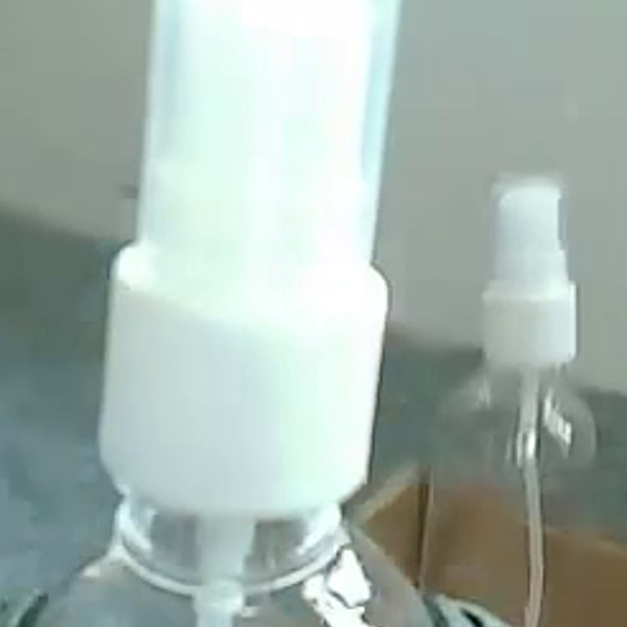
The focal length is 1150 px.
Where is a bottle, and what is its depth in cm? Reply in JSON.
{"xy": [516, 434], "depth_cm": 29.0}
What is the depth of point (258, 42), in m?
0.080
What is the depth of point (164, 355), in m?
0.090
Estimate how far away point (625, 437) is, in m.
0.456
